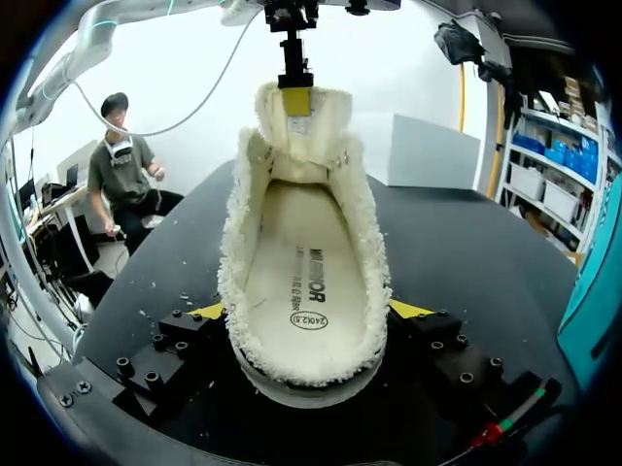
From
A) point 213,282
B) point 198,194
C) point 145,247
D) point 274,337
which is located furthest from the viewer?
point 198,194

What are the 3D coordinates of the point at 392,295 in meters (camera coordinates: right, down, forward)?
(0.058, 0.048, 0.135)

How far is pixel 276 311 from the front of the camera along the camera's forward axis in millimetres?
93

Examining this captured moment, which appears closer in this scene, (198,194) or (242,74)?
(198,194)

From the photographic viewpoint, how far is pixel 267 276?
0.113m

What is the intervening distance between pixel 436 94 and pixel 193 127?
6.756ft

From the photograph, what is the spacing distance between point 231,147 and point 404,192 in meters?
1.388

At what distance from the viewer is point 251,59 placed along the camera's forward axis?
3.447 ft

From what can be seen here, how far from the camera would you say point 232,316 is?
0.069 m

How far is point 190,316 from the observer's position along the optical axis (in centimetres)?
7.2

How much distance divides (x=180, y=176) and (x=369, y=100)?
1626 millimetres

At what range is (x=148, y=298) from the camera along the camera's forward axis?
0.385 feet

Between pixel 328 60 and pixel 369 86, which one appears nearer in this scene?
pixel 328 60

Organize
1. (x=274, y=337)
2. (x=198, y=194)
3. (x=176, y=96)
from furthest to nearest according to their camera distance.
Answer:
(x=176, y=96) > (x=198, y=194) > (x=274, y=337)

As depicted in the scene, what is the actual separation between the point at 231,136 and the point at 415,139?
1367 mm

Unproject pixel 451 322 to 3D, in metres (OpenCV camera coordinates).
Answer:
(0.058, 0.039, 0.065)

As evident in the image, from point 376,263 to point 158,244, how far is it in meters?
0.223

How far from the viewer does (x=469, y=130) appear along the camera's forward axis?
127.6 centimetres

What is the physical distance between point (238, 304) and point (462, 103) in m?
1.648

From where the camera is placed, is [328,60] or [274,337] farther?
[328,60]

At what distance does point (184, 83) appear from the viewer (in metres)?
1.019

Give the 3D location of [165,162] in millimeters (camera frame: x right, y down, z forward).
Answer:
(-1195, -551, 1302)

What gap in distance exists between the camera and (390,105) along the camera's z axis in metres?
1.347
